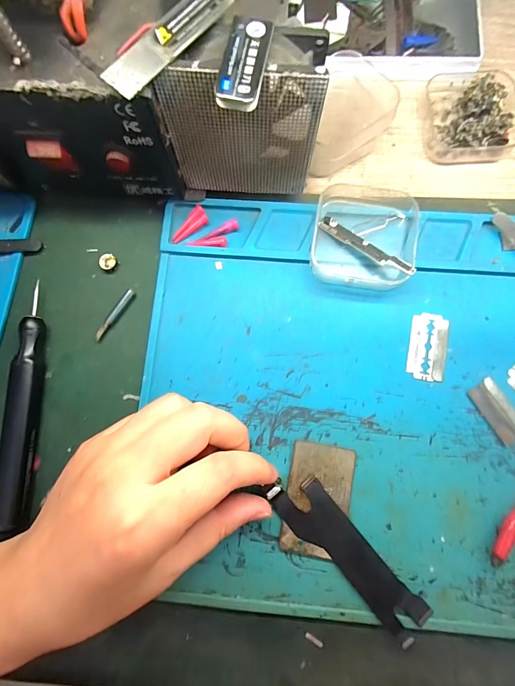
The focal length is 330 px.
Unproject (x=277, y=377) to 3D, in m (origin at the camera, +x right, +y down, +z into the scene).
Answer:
(0.013, 0.022, 0.207)

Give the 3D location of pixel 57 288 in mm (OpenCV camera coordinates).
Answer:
(-134, -36, 220)

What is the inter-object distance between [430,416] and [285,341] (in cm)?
9.9

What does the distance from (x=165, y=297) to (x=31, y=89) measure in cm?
11.7

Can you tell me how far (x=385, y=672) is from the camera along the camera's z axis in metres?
0.18

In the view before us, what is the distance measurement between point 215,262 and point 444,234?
0.504 ft

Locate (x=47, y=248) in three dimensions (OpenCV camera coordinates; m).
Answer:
(-0.145, -0.065, 0.227)

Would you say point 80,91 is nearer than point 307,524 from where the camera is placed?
Yes

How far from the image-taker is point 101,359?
0.21 metres

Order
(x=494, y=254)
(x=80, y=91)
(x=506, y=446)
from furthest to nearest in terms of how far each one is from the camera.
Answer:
1. (x=494, y=254)
2. (x=506, y=446)
3. (x=80, y=91)

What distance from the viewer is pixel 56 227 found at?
0.750 ft

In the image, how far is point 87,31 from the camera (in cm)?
15.1

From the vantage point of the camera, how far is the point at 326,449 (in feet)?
0.64

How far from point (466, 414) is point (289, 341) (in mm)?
116

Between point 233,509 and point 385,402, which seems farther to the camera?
point 385,402

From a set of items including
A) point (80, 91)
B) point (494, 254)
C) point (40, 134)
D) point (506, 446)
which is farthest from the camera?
point (494, 254)

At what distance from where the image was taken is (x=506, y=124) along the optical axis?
222 mm

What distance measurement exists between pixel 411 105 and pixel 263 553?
320 millimetres

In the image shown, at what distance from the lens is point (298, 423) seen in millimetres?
202

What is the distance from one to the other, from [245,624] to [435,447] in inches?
5.86

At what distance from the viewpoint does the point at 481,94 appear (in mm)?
222

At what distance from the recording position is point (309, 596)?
7.24 inches

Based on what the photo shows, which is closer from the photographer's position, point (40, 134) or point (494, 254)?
point (40, 134)
